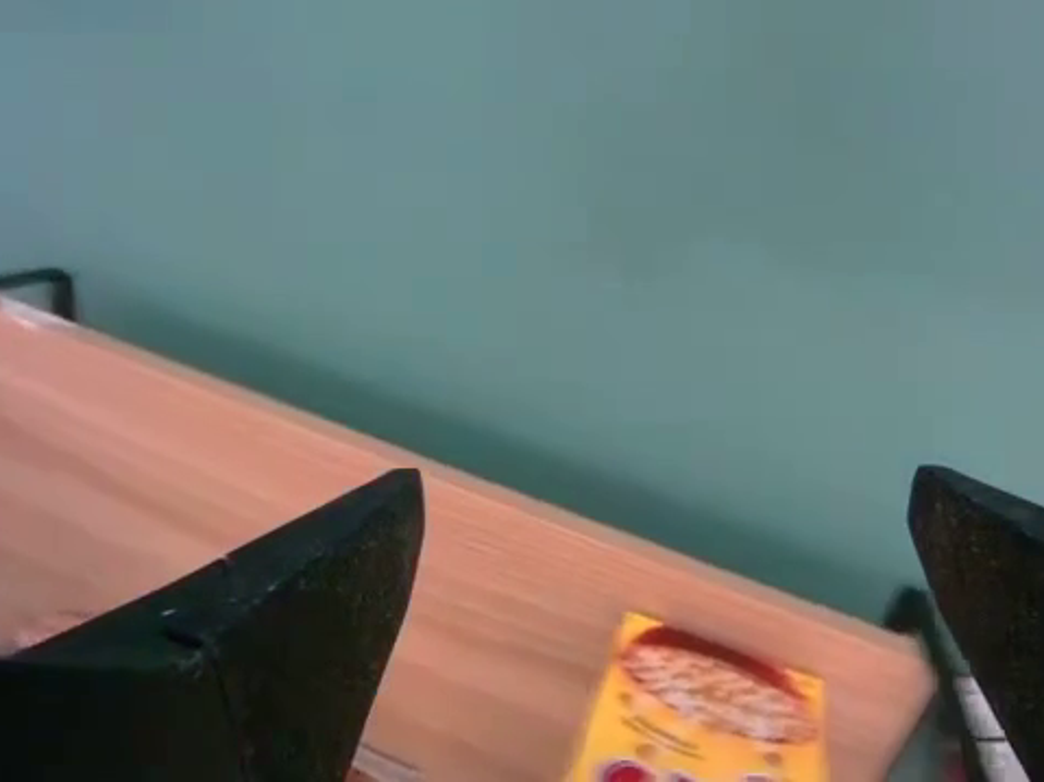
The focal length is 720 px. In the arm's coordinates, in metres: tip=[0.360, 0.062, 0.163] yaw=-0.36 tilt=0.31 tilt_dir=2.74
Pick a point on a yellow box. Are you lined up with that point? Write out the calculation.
Yellow box: pixel (705, 715)
Going straight down, the gripper lands at: (790, 288)
Gap right in the image ≈ -0.009 m
Gap up in the image ≈ -0.124 m
Image right, in the arm's axes = (cos(yaw), sin(yaw)) = (cos(-0.36), sin(-0.36)) = (0.936, -0.352)
Image up, in the arm's axes = (-sin(yaw), cos(yaw)) = (0.352, 0.936)
Move = gap right × image right + gap up × image up = -0.009 × (0.936, -0.352) + (-0.124) × (0.352, 0.936) = (-0.052, -0.113) m
Goal = tip + move = (0.360, 0.062) + (-0.052, -0.113) = (0.308, -0.051) m
Length of the move = √((-0.052)² + (-0.113)²) = 0.124 m
Lined up (within 0.02 m)? 0.124 ≥ 0.02, so no
